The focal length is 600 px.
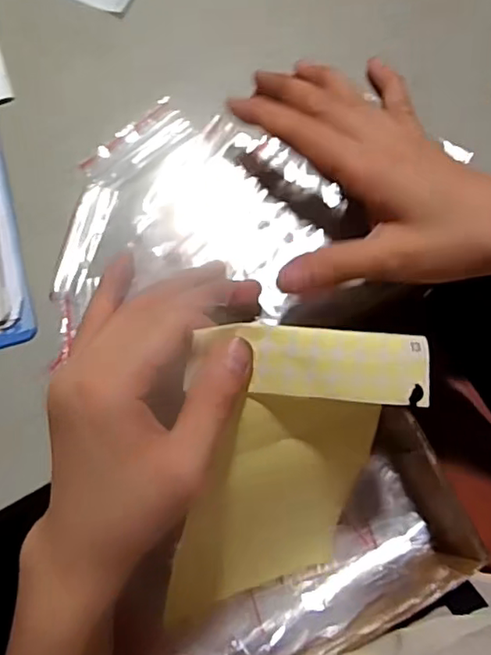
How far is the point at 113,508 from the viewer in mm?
255

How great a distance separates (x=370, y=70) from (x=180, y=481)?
0.268 m

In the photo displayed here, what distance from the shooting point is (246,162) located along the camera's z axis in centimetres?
35.2

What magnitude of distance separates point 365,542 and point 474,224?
0.852ft

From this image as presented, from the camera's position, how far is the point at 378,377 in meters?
0.302

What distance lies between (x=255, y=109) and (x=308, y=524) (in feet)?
0.874

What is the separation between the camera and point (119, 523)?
0.834ft

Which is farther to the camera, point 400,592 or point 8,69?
point 400,592

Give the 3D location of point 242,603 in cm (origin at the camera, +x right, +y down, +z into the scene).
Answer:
(-0.1, 18.9, 42.8)

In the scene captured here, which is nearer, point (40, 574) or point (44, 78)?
point (40, 574)

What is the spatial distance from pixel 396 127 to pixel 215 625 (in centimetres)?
34.3

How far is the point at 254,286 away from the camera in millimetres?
321

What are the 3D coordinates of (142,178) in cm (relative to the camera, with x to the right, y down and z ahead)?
(-6.2, -9.0, 35.6)

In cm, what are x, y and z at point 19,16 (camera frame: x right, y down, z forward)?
(-14.5, -19.9, 37.4)

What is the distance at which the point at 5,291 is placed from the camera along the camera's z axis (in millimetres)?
330

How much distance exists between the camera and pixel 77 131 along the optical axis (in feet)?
1.221

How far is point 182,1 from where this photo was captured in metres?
0.386

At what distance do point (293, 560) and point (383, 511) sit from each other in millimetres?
76

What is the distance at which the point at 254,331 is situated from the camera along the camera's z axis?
290 millimetres

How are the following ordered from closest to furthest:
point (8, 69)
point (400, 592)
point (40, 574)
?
point (40, 574), point (8, 69), point (400, 592)

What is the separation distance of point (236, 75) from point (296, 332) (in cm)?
20.1

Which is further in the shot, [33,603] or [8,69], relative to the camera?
[8,69]

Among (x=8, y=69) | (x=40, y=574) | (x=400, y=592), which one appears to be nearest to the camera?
(x=40, y=574)
